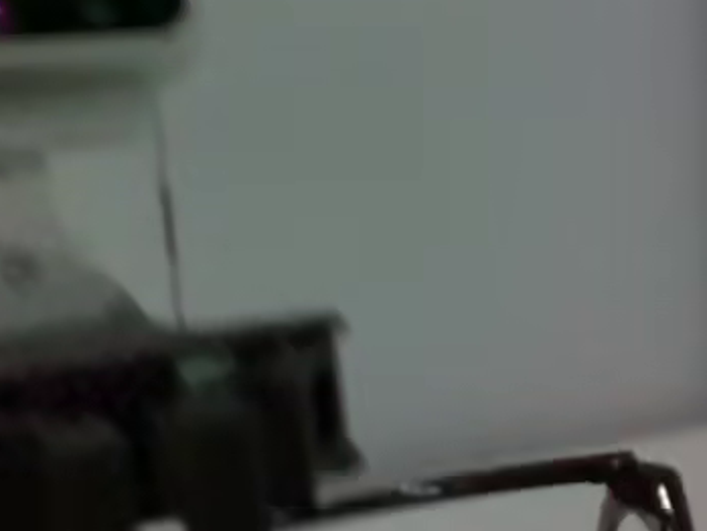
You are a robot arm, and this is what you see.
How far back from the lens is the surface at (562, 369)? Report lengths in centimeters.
It's roughly 79 centimeters from the lens.
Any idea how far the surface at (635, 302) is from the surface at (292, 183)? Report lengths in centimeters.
Estimated: 24 centimeters.
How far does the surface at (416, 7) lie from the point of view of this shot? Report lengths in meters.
That's 0.72 meters.
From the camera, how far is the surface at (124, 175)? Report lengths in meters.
Roughly 0.70 meters.
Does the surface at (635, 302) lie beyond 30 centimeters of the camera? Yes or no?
yes
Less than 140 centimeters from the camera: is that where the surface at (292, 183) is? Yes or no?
yes
